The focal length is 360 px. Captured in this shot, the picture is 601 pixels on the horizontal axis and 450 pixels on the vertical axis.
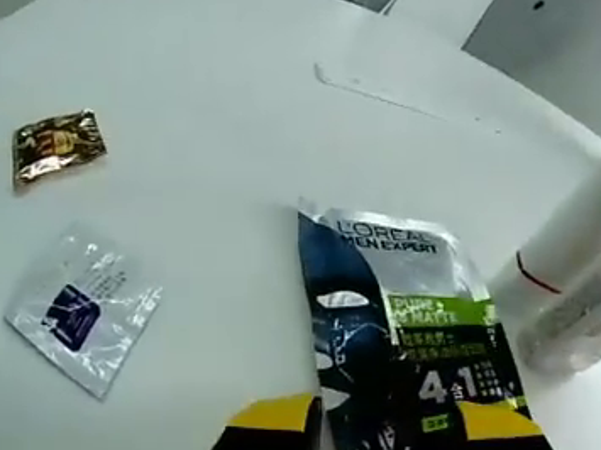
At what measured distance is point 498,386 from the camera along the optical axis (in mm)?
152

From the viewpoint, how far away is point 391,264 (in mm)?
192

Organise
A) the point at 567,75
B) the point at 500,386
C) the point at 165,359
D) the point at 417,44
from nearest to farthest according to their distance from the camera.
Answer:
the point at 165,359 < the point at 500,386 < the point at 417,44 < the point at 567,75

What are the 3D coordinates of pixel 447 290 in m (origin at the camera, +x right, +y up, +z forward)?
(0.084, -0.038, 0.190)

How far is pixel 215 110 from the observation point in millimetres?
254

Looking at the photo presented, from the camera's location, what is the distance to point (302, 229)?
192mm

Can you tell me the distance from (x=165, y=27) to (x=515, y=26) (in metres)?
3.401

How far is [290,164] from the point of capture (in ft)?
0.771

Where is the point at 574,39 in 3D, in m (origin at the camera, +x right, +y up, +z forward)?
(2.074, 1.575, 1.954)

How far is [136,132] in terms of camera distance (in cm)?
21.3

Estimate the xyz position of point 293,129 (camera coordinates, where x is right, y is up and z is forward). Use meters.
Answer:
(-0.007, 0.072, 0.266)

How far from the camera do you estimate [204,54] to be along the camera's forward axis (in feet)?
1.045

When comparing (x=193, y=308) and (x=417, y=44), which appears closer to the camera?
(x=193, y=308)

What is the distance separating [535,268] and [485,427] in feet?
0.456

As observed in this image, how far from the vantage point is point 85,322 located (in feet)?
0.413

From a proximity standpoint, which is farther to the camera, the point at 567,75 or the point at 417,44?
the point at 567,75

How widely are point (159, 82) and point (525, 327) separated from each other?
0.321m

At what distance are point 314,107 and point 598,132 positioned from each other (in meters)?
2.648

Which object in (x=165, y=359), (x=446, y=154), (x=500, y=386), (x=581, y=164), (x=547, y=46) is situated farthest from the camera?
(x=547, y=46)

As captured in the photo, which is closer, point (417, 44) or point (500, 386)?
point (500, 386)

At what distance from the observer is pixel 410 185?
0.264 metres

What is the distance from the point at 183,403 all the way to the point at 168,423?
1.0 cm

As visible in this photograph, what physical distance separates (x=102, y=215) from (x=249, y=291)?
87 millimetres
